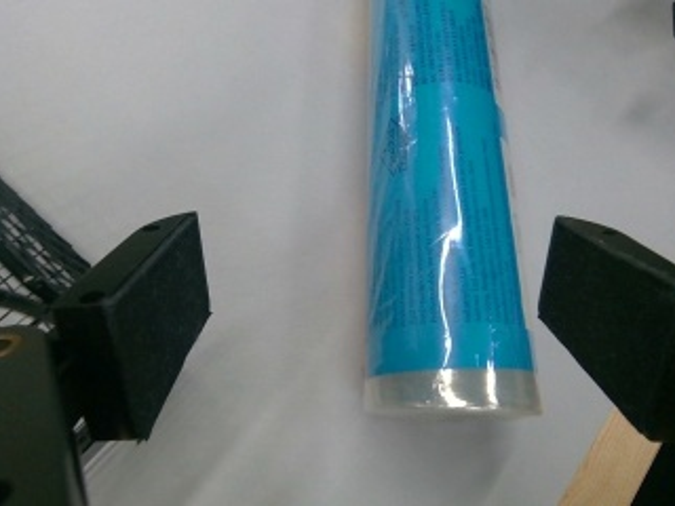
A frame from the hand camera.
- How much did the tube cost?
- Can't tell from the photo.
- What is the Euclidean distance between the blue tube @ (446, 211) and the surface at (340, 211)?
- My estimate is 6.7 centimeters.
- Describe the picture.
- A blue tube with small printed text and a silvery end lies on a pale surface between two black gripper jaws, with black mesh at the left and a piece of light wood at the lower right.
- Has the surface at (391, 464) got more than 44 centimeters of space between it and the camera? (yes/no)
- no
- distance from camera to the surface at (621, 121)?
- Maybe 24.4 centimeters.
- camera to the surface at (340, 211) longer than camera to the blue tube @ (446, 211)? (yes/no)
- yes
